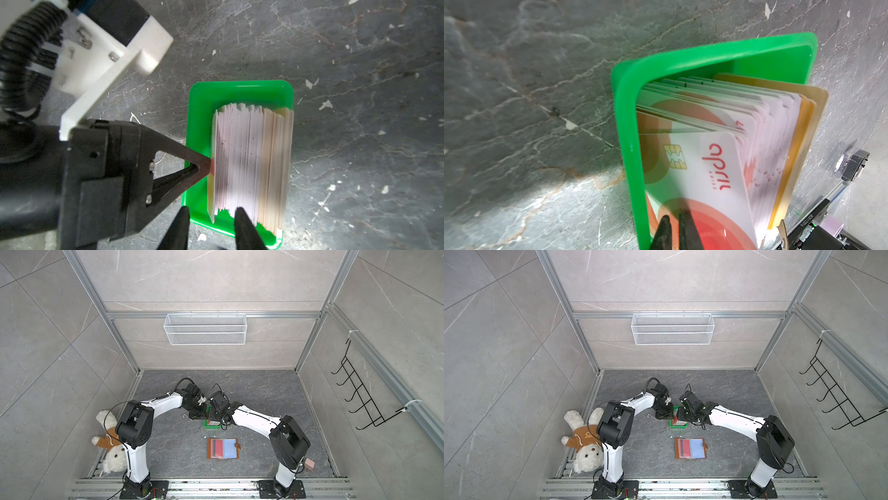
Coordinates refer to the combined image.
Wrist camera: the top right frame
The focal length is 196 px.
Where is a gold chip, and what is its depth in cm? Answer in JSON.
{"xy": [675, 158], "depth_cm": 8.2}
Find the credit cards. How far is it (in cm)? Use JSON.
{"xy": [769, 137], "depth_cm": 8.1}
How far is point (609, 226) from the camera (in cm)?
11.7
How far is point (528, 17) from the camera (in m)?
0.063
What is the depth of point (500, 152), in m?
0.073
